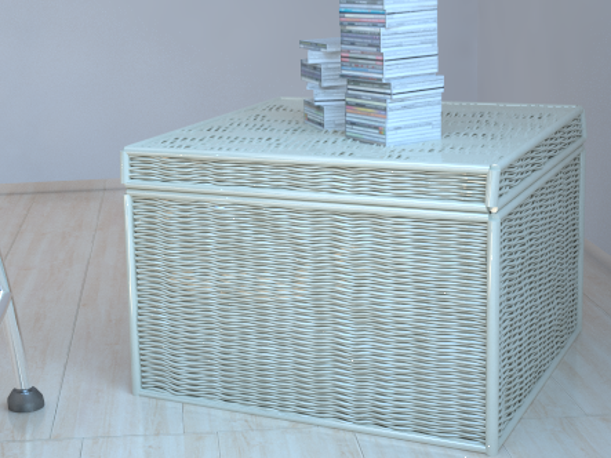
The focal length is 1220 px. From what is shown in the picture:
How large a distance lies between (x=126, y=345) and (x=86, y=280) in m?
0.57

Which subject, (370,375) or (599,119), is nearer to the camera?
(370,375)

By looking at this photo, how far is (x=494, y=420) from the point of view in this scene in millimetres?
2171

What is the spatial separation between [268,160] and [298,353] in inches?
14.5

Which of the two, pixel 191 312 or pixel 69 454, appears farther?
pixel 191 312

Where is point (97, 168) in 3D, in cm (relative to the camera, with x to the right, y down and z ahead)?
(-77, -22, 446)

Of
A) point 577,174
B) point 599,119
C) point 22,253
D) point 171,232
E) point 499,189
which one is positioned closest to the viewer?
point 499,189

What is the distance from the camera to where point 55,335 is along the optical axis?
9.33ft

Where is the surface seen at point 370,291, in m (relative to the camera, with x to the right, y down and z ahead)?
(0.11, 0.11, 2.22)

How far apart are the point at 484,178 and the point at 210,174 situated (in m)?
0.52

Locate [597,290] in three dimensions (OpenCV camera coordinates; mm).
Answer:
(718, 150, 3144)

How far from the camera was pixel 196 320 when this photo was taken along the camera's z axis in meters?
2.39

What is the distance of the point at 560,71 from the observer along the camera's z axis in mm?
3610

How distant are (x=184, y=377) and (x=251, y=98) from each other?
2.19m

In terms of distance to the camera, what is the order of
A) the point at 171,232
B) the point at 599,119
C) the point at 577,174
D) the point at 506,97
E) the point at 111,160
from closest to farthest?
the point at 171,232 → the point at 577,174 → the point at 599,119 → the point at 506,97 → the point at 111,160

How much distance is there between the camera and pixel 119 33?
14.3ft

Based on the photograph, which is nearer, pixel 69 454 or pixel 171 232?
pixel 69 454

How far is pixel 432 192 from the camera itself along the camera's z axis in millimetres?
2134

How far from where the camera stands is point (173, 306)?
2.40 m

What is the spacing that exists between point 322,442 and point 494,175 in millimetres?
579

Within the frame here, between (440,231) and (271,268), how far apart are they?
34cm

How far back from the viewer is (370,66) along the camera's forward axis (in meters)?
2.29
